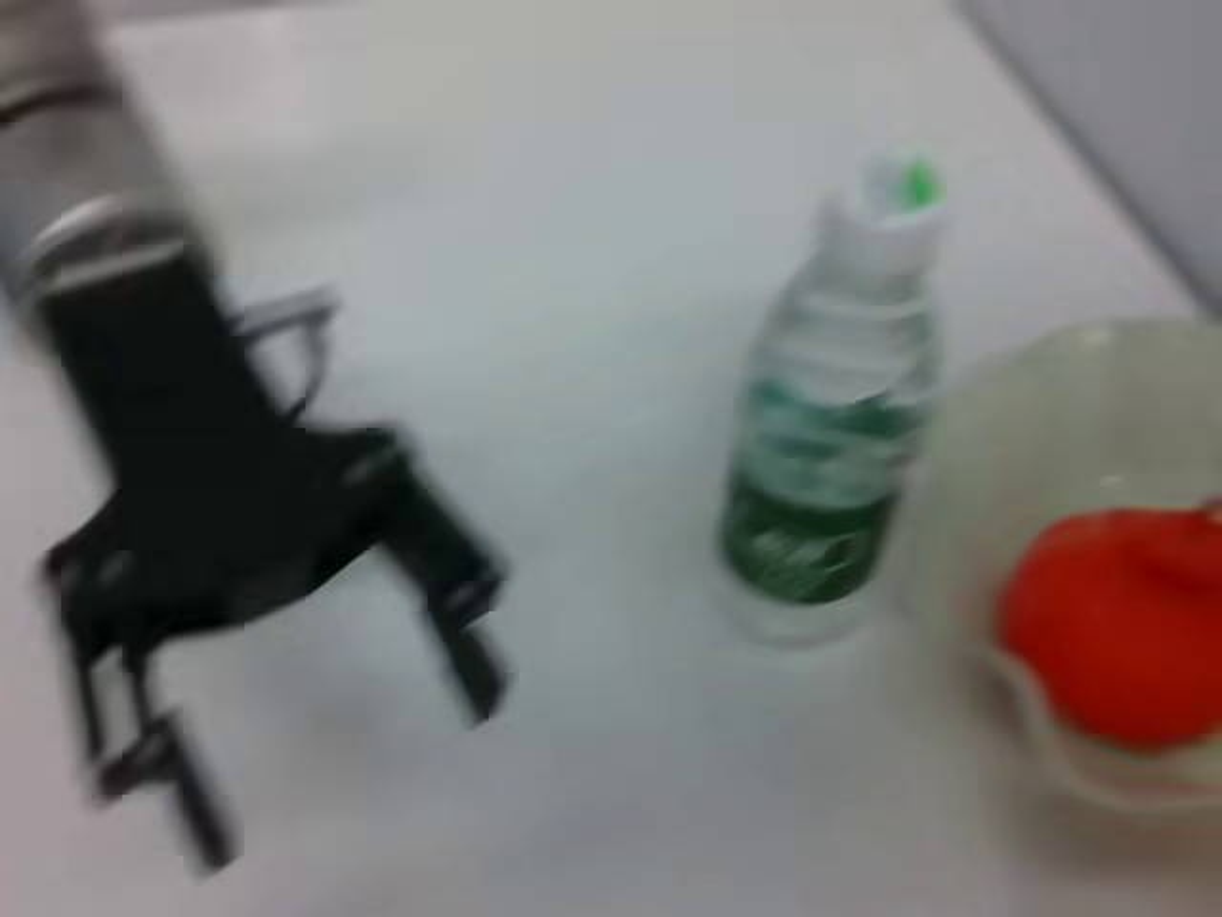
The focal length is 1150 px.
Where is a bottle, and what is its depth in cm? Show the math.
Location: (829, 480)
Opposite edges: (745, 368), (924, 426)
Span in the image = √((924 − 745)² + (426 − 368)²) = 188 px
Physical span ≈ 5.7 cm
Depth = focal length × physical span / span in the image = 1150 × 5.7 / 188 = 34.9 cm
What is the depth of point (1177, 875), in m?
0.369
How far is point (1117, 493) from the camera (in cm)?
46.1
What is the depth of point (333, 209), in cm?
57.9
